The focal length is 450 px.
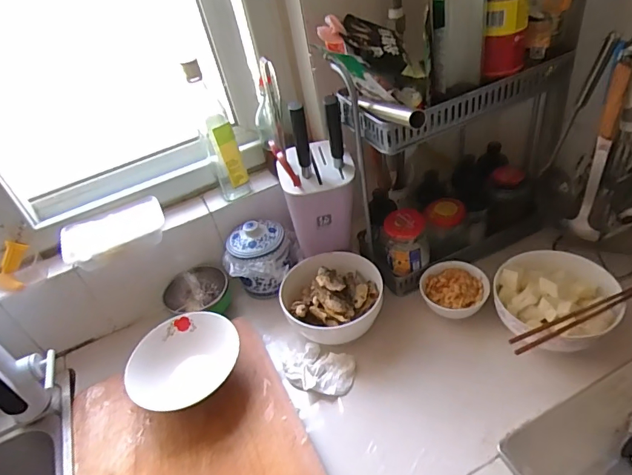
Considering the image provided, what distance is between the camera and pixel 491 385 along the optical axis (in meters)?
0.647

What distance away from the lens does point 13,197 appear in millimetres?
761

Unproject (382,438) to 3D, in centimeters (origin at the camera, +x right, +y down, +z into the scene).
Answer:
(9.3, 28.2, 63.3)

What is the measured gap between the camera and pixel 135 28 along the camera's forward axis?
1.107 m

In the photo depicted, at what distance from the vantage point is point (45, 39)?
2.913 ft

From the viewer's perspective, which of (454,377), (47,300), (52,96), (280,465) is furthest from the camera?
(52,96)

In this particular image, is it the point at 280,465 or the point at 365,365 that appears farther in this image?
the point at 365,365

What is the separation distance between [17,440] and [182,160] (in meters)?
0.606

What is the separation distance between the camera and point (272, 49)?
31.76 inches

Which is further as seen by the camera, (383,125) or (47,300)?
(47,300)

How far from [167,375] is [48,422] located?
0.256 metres

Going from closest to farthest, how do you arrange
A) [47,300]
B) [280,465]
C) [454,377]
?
[280,465] < [454,377] < [47,300]

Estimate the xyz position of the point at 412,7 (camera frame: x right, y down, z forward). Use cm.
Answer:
(15.5, -36.9, 72.4)

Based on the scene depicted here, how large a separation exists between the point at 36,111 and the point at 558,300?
966 millimetres

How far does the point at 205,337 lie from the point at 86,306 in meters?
0.249

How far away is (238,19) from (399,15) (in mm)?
283

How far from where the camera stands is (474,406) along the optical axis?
628mm

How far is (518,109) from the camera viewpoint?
3.196ft

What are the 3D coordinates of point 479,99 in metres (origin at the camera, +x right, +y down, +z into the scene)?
(0.239, -0.203, 0.661)

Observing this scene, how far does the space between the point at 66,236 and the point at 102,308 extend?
6.43 inches

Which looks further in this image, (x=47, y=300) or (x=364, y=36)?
(x=47, y=300)

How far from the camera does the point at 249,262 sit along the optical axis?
80.5 centimetres

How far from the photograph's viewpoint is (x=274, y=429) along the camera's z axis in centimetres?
64.1
